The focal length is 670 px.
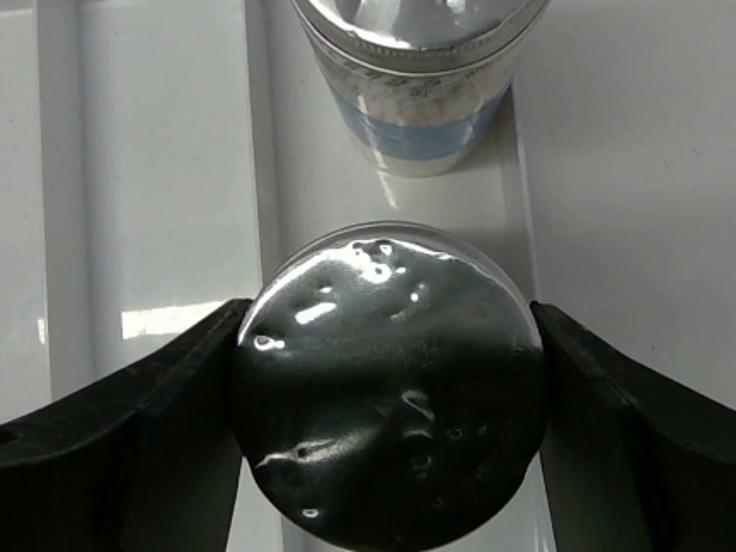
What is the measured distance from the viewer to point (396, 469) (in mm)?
115

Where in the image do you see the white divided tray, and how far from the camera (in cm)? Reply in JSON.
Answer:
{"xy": [140, 157], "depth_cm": 27.3}

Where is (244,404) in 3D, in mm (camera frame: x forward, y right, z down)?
(119, -21, 22)

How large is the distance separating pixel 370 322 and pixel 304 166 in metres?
0.168

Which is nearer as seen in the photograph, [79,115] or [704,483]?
[704,483]

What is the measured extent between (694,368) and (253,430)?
208 mm

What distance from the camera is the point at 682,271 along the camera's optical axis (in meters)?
0.265

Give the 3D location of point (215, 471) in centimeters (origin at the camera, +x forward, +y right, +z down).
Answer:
(12.1, -2.7, 3.4)

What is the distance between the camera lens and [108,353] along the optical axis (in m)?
0.272

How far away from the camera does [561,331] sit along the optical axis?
12.1cm

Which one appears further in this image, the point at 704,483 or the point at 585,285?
the point at 585,285

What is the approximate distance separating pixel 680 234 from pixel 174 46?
221 mm

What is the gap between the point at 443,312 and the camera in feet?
0.375

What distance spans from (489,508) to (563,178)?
181 mm

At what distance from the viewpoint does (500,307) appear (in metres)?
0.115

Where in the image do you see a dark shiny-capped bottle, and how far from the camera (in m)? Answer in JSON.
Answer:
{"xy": [362, 447], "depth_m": 0.116}

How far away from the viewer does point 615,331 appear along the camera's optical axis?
26.6cm

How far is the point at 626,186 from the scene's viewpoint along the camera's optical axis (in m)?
0.267

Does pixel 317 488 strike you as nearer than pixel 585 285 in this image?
Yes
